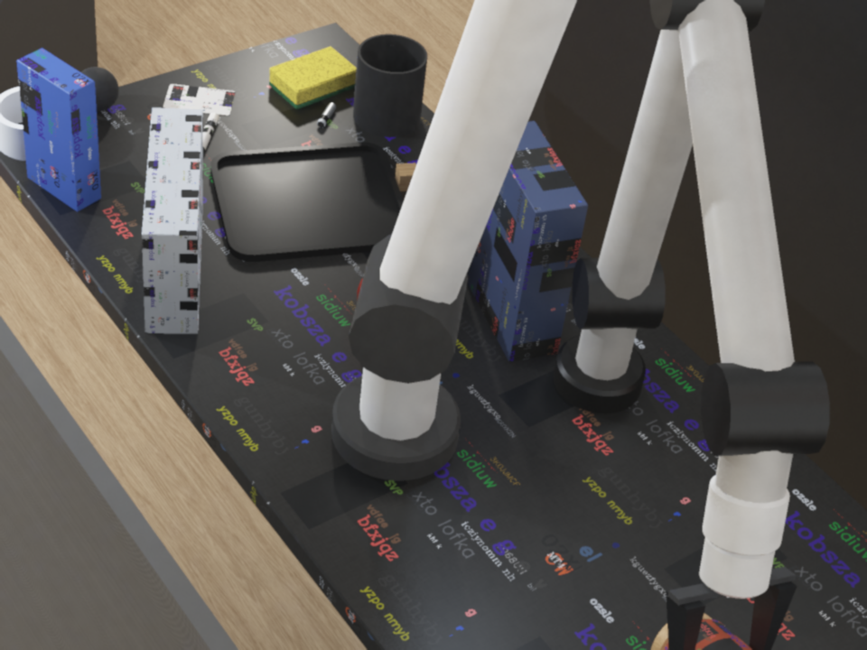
[INFO] sensor-to-box at [529, 251] distance: 1.7 m
[INFO] measured depth of the battery at [326, 115]: 2.1 m
[INFO] the sponge at [312, 78] distance to camera: 2.1 m
